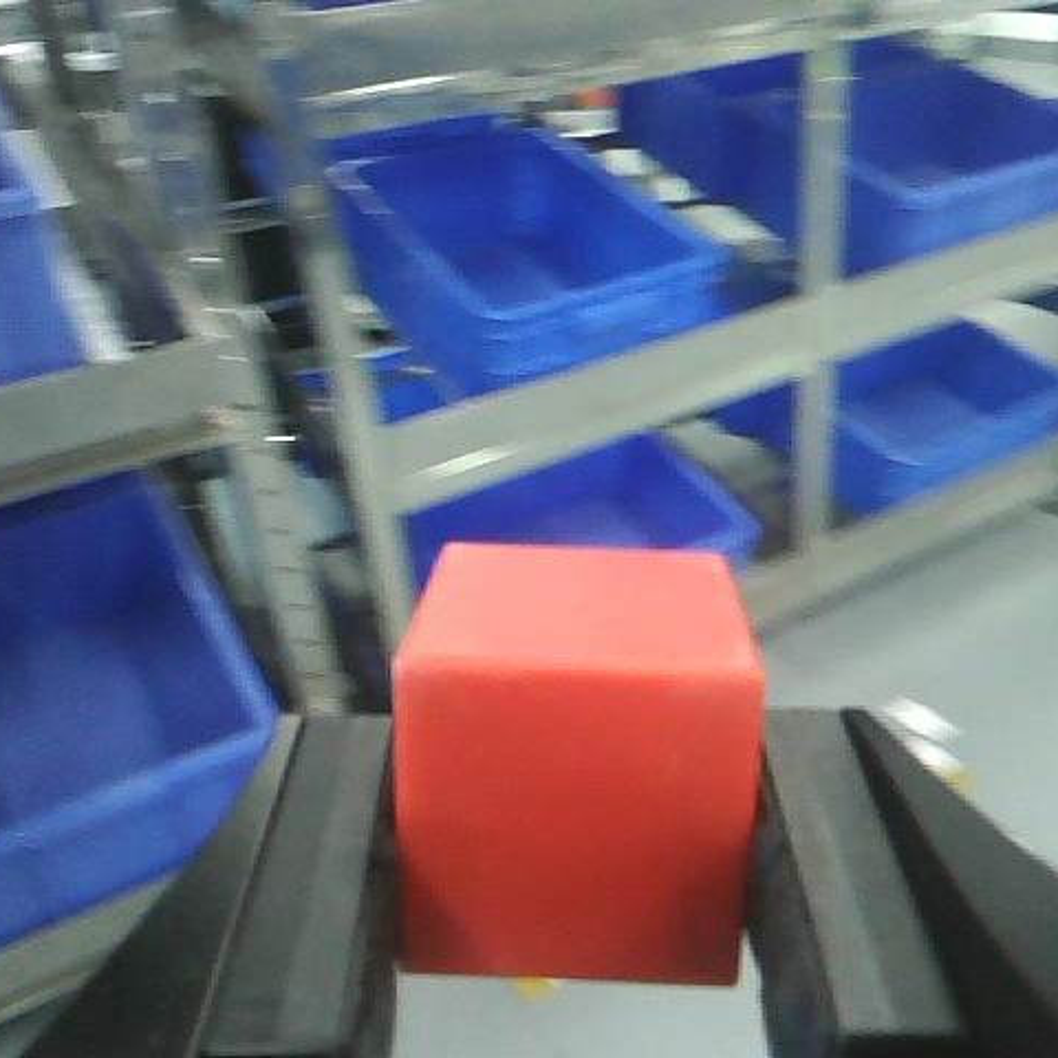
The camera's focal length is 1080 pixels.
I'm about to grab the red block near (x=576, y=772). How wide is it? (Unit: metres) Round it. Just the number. 0.03
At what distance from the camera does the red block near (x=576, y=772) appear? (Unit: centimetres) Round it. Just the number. 10
